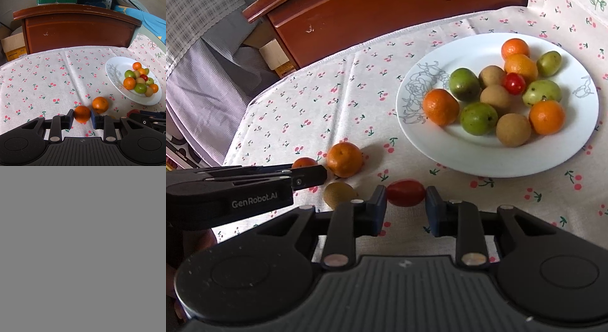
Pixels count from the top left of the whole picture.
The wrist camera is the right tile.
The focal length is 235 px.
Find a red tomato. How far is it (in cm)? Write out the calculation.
Location: (407, 192)
Edge pixels: (405, 179), (405, 207)
Apparent size = 207 - 179 = 28 px
True size ≈ 1.8 cm
Depth = focal length · true size / apparent size = 235 · 1.8 / 28 = 15.1 cm
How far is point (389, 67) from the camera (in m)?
0.31
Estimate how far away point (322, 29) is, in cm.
34.6
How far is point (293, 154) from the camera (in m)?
0.26
